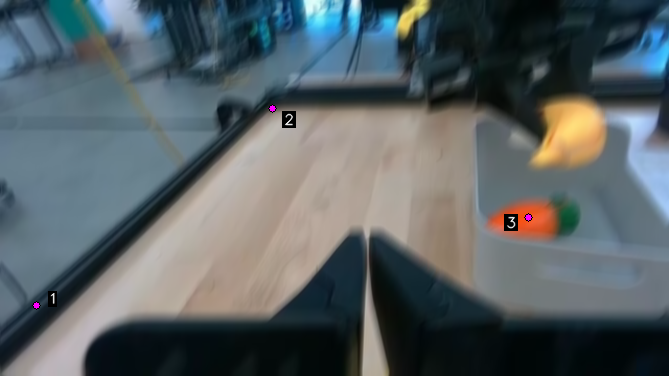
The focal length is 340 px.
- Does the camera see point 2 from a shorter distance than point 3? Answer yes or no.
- no
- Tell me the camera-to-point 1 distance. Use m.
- approx. 0.298 m
